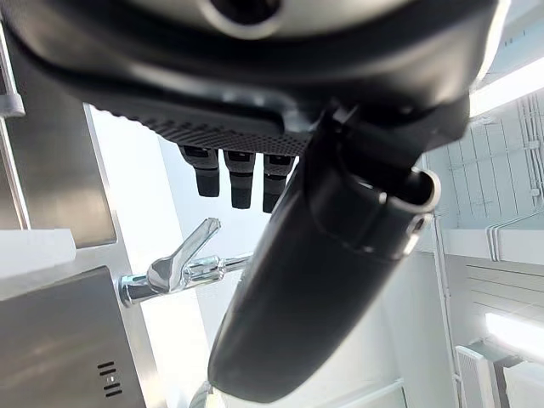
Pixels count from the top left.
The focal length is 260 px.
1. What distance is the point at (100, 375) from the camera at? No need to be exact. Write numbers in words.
Thirty-two centimetres.
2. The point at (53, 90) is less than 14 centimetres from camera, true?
Nope.
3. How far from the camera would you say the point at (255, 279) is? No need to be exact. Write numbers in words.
Six centimetres.
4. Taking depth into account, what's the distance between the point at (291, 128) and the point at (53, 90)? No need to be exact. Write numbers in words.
Forty-five centimetres.
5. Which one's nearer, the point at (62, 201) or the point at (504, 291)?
The point at (62, 201).
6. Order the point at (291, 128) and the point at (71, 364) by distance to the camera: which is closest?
The point at (291, 128).
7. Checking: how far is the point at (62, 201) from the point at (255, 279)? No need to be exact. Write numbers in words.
Forty centimetres.
